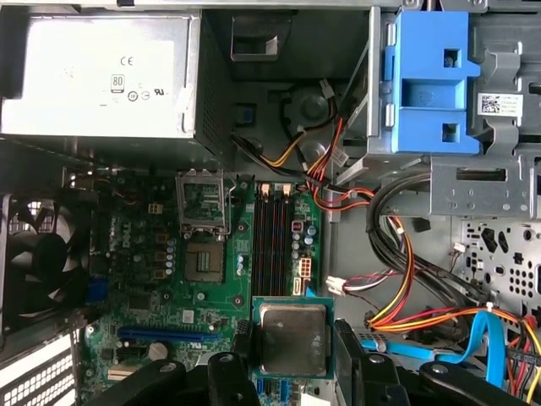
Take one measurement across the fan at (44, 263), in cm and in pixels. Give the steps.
Physical size ~ 9.2 cm
Opposite edges: (43, 317), (47, 199)
Apparent size = sqrt((47 - 43)**2 + (317 - 199)**2) = 118 px
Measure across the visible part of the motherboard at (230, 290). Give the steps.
Physical size ~ 21.2 cm
Opposite edges: (107, 286), (311, 293)
Apparent size = sqrt((311 - 107)**2 + (293 - 286)**2) = 204 px
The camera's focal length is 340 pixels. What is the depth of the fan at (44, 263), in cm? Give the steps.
Distance from the camera = focal length * physical size / apparent size = 340 * 9.2 / 118 = 26.5 cm
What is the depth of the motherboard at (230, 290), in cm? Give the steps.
Distance from the camera = focal length * physical size / apparent size = 340 * 21.2 / 204 = 35.3 cm
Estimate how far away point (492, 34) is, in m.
0.20
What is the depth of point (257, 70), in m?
0.33
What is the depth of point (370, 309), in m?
0.35
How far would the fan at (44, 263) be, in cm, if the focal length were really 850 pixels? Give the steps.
Distance from the camera = focal length * physical size / apparent size = 850 * 9.2 / 118 = 66.3 cm
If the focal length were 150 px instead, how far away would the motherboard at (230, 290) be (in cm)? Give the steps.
Distance from the camera = focal length * physical size / apparent size = 150 * 21.2 / 204 = 15.6 cm
